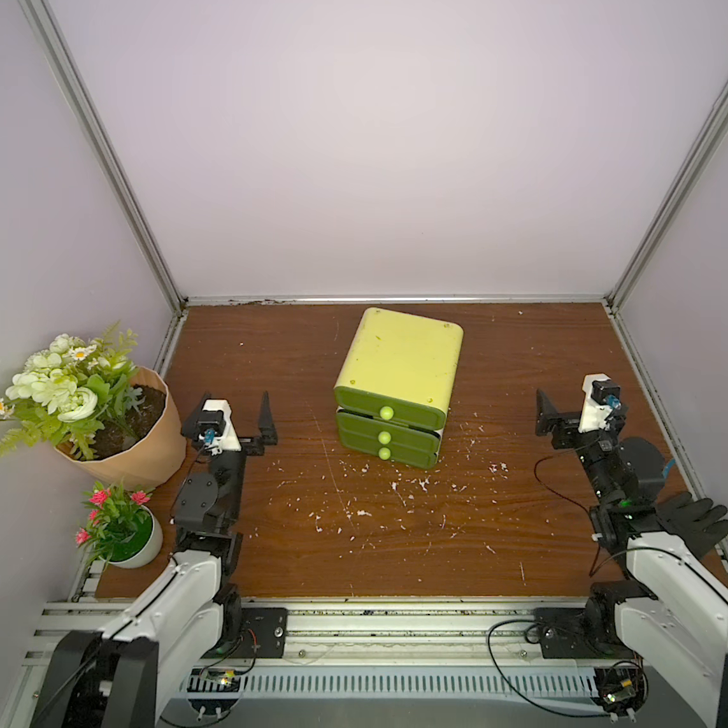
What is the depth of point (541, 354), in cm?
112.2
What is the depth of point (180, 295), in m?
1.266
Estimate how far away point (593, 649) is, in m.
0.720
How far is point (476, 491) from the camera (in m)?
0.904
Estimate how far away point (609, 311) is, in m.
1.233
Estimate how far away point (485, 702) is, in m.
0.693
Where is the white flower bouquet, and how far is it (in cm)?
(81, 390), 69.0 cm
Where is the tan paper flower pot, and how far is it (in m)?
(141, 449), 0.777 m
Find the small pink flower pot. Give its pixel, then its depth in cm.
(123, 528), 78.4 cm
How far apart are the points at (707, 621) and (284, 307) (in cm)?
103.8
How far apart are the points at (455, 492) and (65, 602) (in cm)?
74.4
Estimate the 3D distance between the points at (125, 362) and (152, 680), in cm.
46.9
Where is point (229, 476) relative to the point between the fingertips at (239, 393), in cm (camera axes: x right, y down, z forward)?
0.9, 11.5, -8.6
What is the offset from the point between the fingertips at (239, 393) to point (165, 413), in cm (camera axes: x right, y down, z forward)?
-14.2, 3.8, 3.8
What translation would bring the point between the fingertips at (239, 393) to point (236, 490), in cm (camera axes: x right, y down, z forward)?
1.9, 13.7, -8.3
